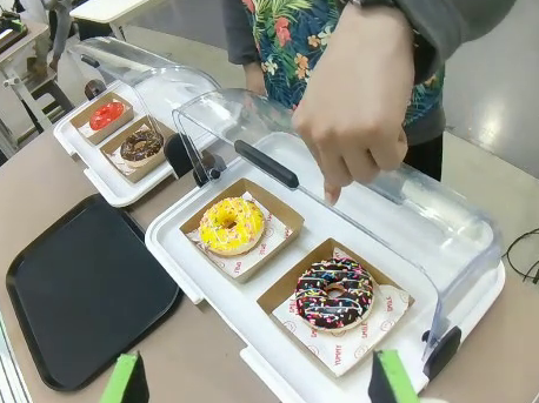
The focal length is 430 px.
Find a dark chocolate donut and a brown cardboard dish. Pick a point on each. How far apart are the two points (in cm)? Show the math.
Dark chocolate donut: pixel (324, 310), depth ≈ 46.4 cm
Brown cardboard dish: pixel (277, 207), depth ≈ 57.7 cm
Difference in the image plane ≈ 12.9 cm
Depth difference = 57.7 - 46.4 = 11.3 cm
Straight-line distance = √(difference in the image plane² + depth difference²) = √(12.9² + 11.3²) = 17.1 cm
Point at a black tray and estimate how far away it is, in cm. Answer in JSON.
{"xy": [88, 287], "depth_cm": 66.2}
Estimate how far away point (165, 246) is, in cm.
62.3
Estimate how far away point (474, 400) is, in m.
0.35
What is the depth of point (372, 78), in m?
0.27
